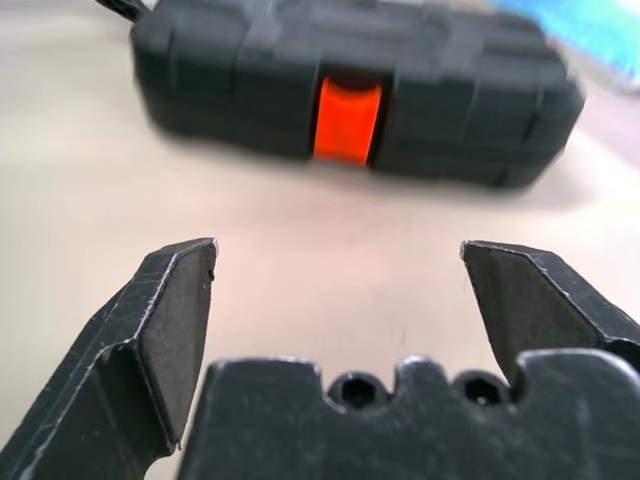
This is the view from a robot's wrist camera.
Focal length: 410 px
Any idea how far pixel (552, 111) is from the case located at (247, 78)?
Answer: I get 14.6 centimeters.
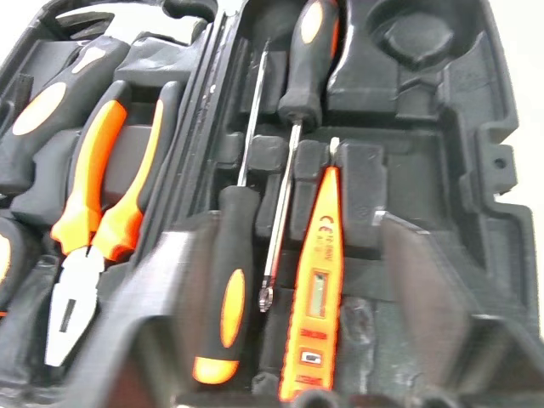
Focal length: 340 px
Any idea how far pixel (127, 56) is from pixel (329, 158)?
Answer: I get 14.1 centimeters.
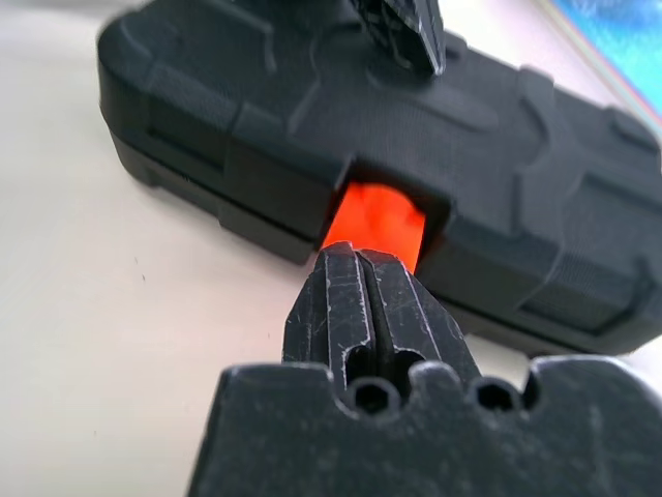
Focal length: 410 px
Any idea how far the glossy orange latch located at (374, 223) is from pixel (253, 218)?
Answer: I get 5.2 centimeters.
